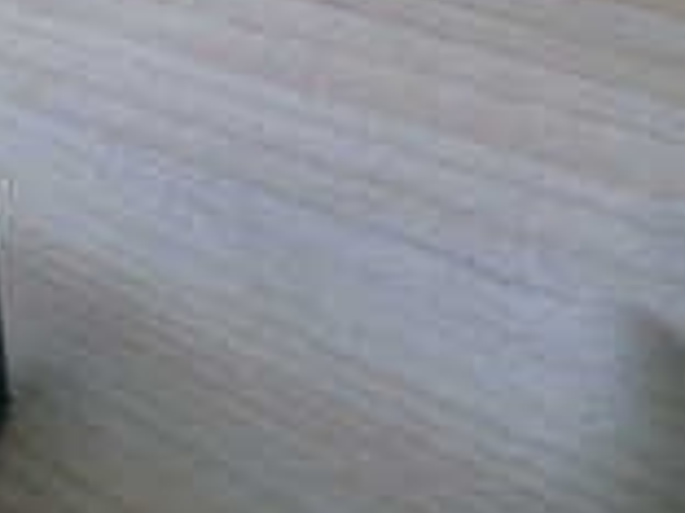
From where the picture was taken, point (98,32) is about 14 cm away.
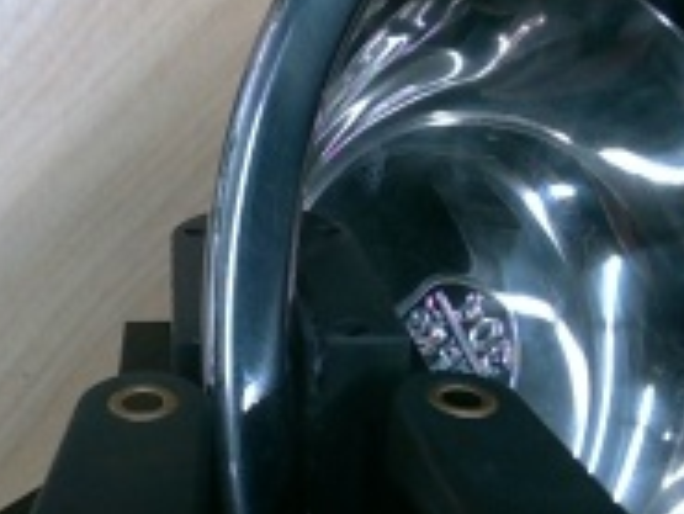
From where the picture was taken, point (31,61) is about 17 cm away.
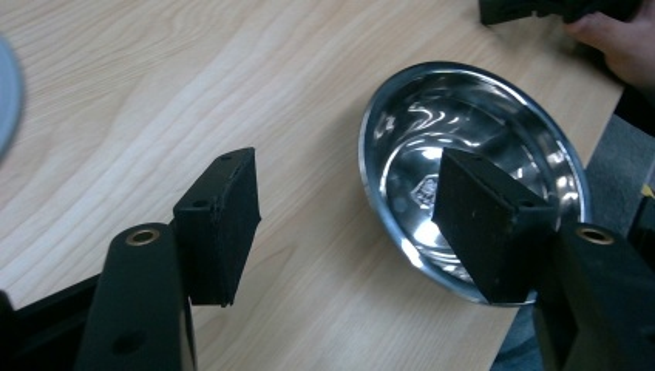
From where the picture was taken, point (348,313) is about 18 cm away.
